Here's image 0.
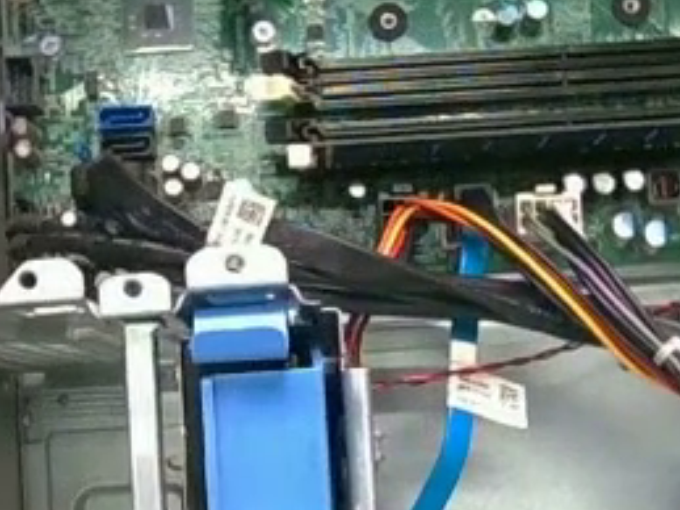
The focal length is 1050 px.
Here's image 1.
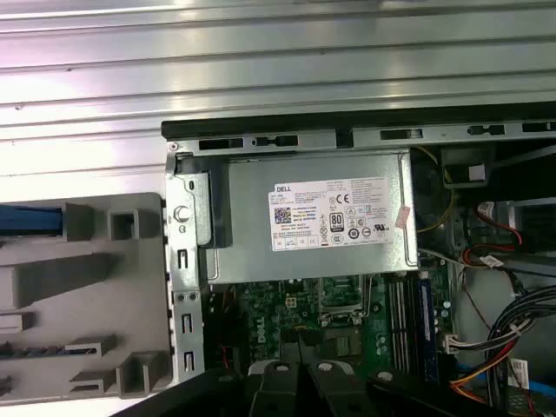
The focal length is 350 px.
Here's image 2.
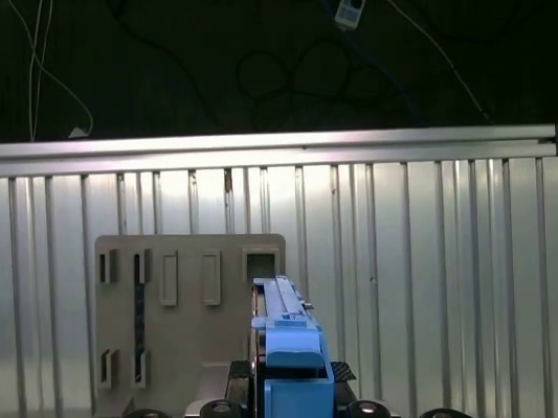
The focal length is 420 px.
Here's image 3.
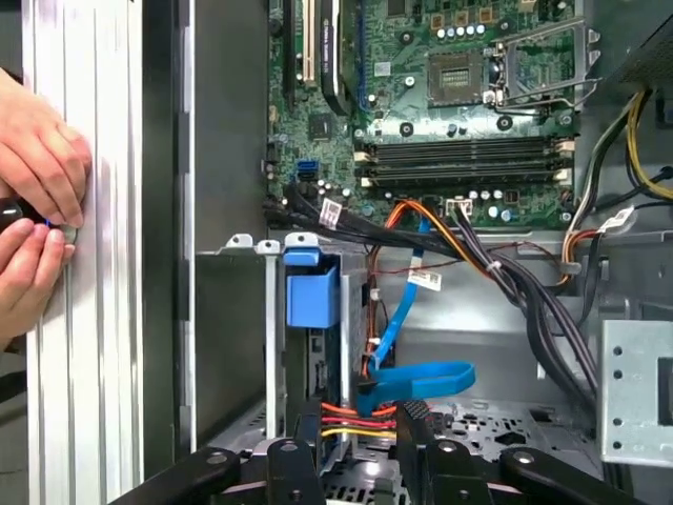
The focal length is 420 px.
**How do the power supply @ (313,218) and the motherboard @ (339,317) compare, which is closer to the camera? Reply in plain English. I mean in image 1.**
Measured from the camera, the closer of the power supply @ (313,218) and the motherboard @ (339,317) is the power supply.

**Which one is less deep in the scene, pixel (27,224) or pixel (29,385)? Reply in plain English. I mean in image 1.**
Checking pixel (27,224) against pixel (29,385), the one with less depth is pixel (27,224).

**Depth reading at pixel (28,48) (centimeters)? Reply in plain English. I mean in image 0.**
The distance from the camera to pixel (28,48) is 33.2 centimeters.

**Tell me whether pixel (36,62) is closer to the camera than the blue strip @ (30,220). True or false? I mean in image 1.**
false

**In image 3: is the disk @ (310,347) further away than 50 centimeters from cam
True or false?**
false

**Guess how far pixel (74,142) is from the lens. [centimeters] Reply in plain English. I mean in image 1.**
The range from the camera to pixel (74,142) is 37.6 centimeters.

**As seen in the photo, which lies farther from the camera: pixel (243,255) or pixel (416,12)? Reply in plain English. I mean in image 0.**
Comparing pixel (243,255) with pixel (416,12), the object at greater depth is pixel (416,12).

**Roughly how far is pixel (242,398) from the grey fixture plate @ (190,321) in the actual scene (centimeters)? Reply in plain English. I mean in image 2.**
A straight line from pixel (242,398) to the grey fixture plate @ (190,321) would be 34.0 centimeters long.

